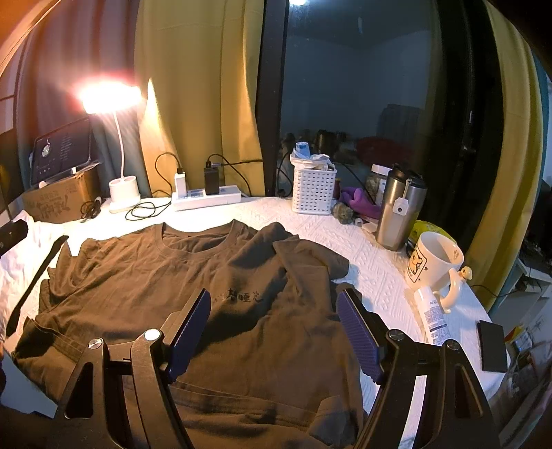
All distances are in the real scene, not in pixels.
I'm wondering how far point (175, 272) is from point (330, 228). Answer in a sentence.
Between point (330, 228) and point (175, 272), the distance is 33.6 centimeters.

Give the 3D distance separating point (240, 250) and point (158, 99). Answer in a sentence.
The distance from point (240, 250) to point (158, 99) is 41.1 centimeters.

Please estimate how far point (205, 397) lies from point (423, 199). Answer in a sentence.
Point (423, 199) lies at a distance from point (205, 397) of about 45.4 centimeters.

what depth is point (423, 199) at
Answer in a sentence.
Point (423, 199) is at a depth of 32.4 centimeters.

Depth comparison between point (205, 397) and point (158, 99): which is farther? Answer in a sentence.
Seen from the camera, of point (205, 397) and point (158, 99) the further one is point (158, 99).

Give me the depth of point (330, 228). Answer in a sentence.
The distance from the camera to point (330, 228) comes out to 47.0 centimeters.

